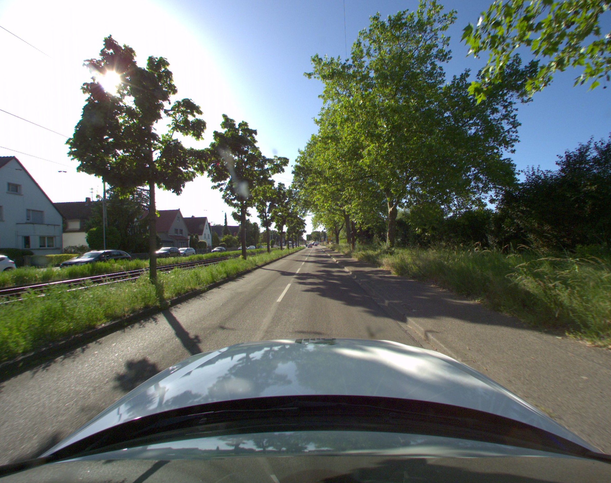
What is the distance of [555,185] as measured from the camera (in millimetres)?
10503

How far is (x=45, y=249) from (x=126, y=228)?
28.4 feet

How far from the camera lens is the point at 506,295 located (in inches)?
178

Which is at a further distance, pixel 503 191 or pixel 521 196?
pixel 503 191

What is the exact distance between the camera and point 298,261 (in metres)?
21.7

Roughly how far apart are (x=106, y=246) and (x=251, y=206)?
21076mm

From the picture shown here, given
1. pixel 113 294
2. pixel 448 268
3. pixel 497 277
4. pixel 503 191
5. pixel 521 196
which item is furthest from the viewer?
pixel 503 191

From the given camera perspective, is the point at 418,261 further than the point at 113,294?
Yes

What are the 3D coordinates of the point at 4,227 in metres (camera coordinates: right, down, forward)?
(-29.42, -1.36, 25.34)

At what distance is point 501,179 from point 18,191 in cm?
4431

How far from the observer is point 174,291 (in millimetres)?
7289

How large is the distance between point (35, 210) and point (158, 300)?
112ft

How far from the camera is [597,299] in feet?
11.5

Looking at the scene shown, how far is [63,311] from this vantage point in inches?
173

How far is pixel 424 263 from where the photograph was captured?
800 cm

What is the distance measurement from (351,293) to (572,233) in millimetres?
9514

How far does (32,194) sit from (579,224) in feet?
145

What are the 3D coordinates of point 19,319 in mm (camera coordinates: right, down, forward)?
(-4471, 1202, 4044)

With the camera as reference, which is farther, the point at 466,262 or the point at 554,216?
the point at 554,216

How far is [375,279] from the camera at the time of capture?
9.36 meters

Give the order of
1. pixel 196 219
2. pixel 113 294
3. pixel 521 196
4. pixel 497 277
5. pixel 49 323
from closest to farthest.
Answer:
pixel 49 323, pixel 497 277, pixel 113 294, pixel 521 196, pixel 196 219

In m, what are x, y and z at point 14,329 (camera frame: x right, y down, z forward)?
(-4.23, 1.27, 3.77)

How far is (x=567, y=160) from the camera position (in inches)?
379
